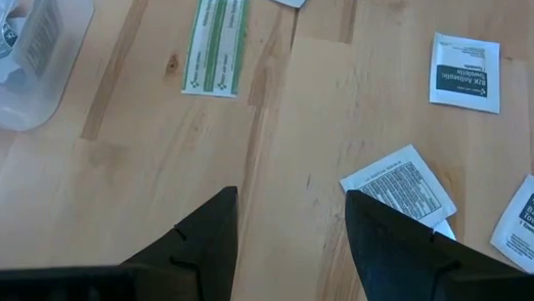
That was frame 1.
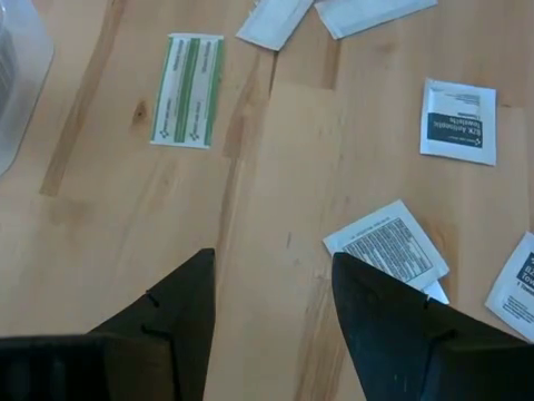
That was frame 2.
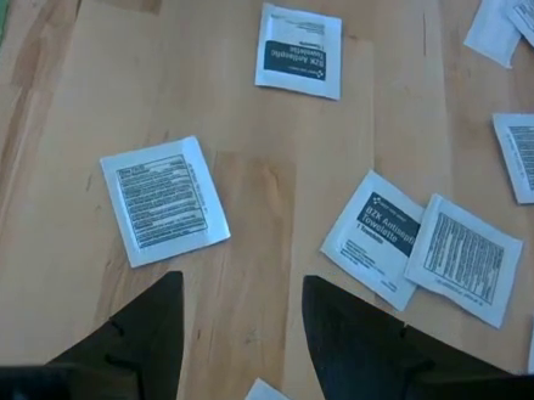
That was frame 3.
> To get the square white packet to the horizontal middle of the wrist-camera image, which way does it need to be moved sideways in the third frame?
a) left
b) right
a)
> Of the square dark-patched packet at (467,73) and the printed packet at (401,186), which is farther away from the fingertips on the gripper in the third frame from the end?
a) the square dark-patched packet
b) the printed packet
a)
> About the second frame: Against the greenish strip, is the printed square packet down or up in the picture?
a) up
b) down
b)
